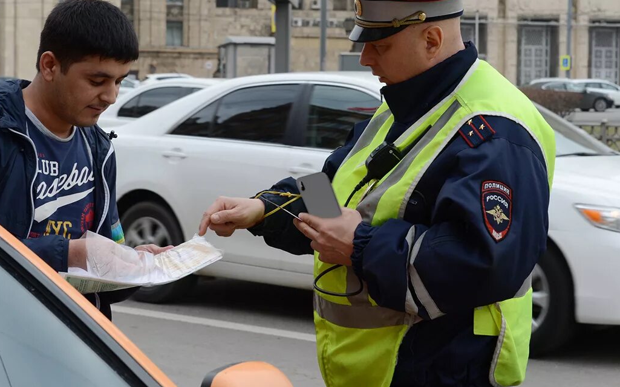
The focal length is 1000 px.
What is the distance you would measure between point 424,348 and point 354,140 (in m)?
0.65

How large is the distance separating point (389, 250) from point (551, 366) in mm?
3967

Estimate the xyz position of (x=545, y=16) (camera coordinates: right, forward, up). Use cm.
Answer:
(1584, 6765, 1194)

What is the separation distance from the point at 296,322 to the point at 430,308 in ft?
15.3

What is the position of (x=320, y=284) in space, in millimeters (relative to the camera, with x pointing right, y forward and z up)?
(26, 2376, -216)

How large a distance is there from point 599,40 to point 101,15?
6973 centimetres

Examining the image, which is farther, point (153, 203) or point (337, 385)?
point (153, 203)

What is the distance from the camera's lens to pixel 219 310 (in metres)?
7.03

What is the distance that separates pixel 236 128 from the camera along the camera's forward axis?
688cm

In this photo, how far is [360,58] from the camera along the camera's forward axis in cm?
234

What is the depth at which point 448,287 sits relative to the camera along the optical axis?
2.06 metres

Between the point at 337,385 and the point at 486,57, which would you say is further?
the point at 486,57

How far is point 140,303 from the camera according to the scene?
283 inches

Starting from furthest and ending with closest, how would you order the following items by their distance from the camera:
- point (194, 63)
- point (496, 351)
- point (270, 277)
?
1. point (194, 63)
2. point (270, 277)
3. point (496, 351)

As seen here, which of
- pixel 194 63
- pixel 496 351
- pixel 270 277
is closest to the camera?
pixel 496 351

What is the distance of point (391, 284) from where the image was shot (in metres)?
2.09

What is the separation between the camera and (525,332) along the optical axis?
2.30 metres

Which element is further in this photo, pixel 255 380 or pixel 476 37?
pixel 476 37

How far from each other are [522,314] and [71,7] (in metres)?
1.33

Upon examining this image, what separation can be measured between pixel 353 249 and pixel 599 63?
2754 inches

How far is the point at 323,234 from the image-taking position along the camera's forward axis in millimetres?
2177

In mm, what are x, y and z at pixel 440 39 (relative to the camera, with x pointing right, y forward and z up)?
(293, 2248, 346)

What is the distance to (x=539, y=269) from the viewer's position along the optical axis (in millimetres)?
5746
